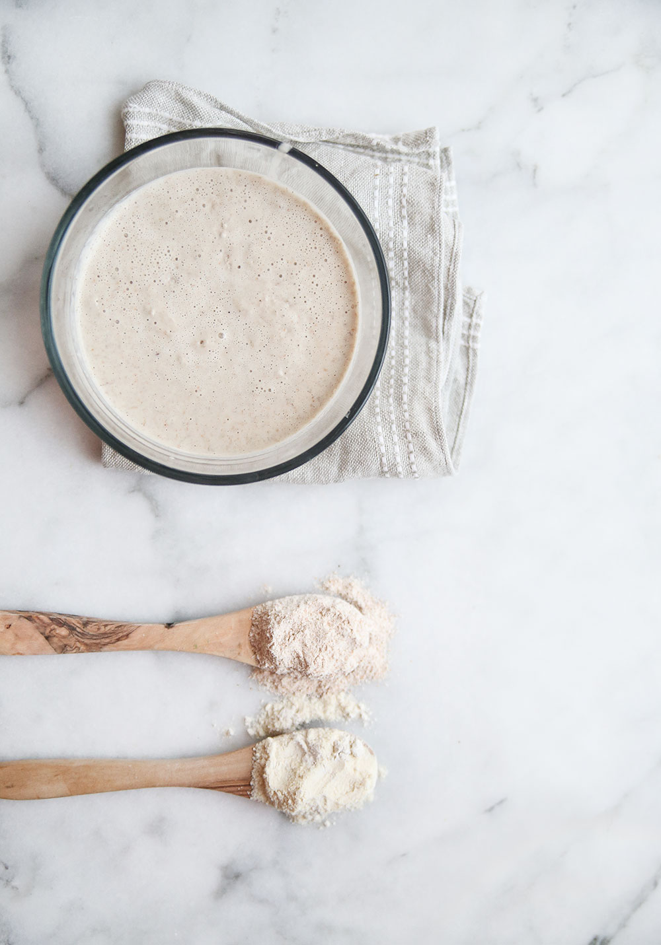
the folded towel @ 414,269 breadth (centimetres) = 24.1
the flour pile @ 322,639 longest visible dimension (centimetres) = 8.3
true width of the glass bowl @ 242,160 (centimetres) = 19.6
distance from camera to the folded towel @ 414,269 (centimetres) = 56.7
